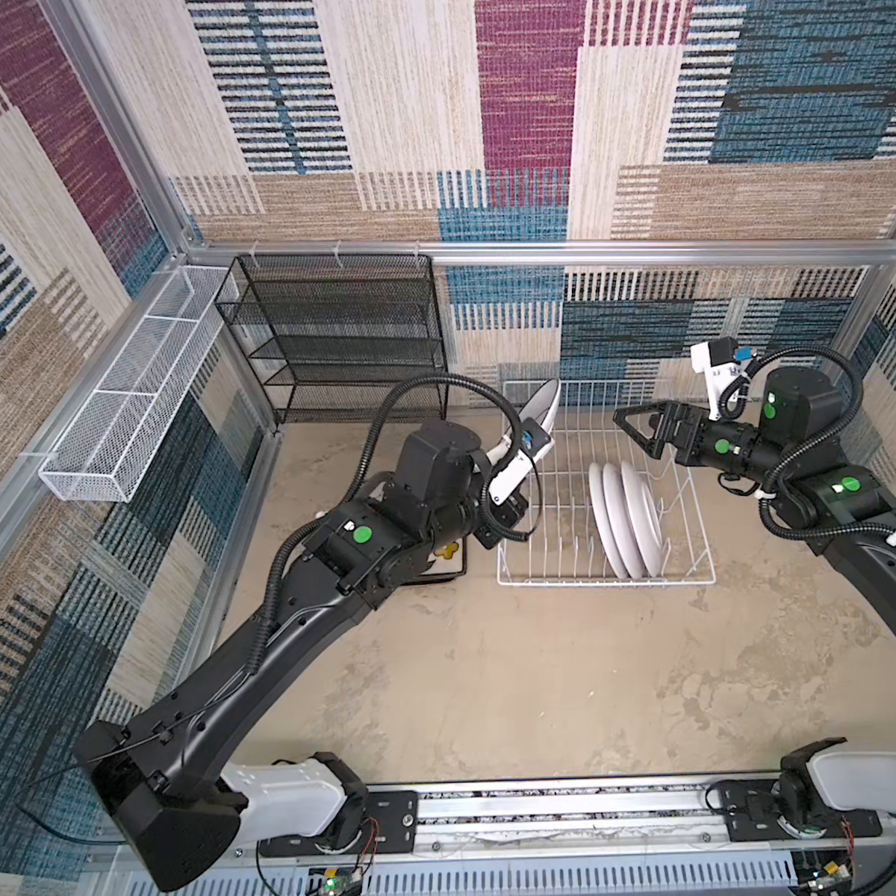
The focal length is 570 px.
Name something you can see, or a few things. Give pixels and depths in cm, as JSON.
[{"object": "black mesh shelf rack", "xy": [331, 337], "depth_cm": 111.7}]
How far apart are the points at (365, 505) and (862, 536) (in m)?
0.439
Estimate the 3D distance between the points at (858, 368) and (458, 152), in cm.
84.4
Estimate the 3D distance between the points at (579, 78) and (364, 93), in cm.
29.6
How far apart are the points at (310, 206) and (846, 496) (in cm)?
86.5
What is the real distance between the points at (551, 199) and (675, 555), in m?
0.637
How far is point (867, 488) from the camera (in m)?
0.520
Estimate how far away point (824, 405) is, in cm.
51.7
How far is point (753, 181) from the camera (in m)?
0.891
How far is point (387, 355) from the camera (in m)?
1.155
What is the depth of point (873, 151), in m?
0.860
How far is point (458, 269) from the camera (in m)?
1.012
